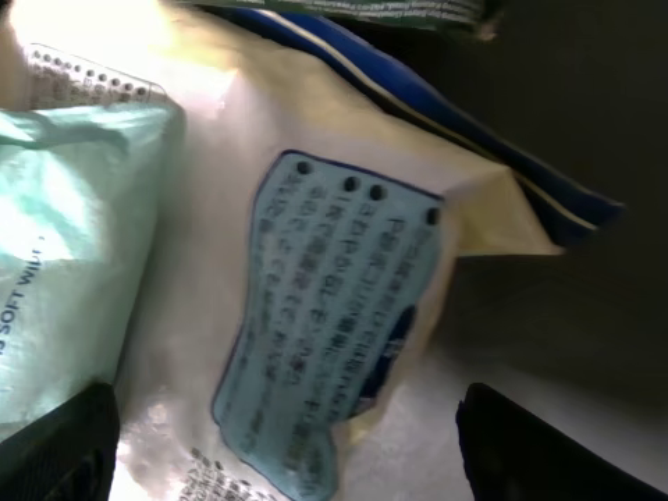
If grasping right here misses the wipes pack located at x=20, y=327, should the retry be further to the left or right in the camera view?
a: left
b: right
a
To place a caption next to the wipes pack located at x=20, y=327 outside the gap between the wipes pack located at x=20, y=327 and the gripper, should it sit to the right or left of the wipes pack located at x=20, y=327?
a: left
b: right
a
